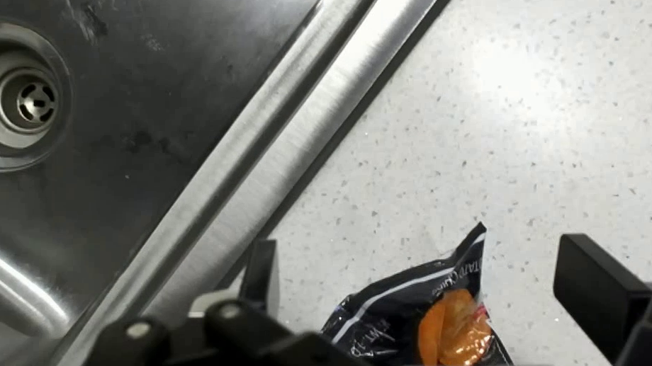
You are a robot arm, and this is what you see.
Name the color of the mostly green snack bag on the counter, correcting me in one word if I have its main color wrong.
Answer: Black
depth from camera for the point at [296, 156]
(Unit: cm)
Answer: about 26.8 centimeters
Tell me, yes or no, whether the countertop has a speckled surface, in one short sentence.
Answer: Yes, the countertop is speckled.
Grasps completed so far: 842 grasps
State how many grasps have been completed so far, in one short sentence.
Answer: So far, 842 grasps have been completed.
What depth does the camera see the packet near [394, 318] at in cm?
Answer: about 23.9 centimeters
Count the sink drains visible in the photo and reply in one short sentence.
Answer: There is one sink drain visible.
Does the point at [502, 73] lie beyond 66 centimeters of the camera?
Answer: no
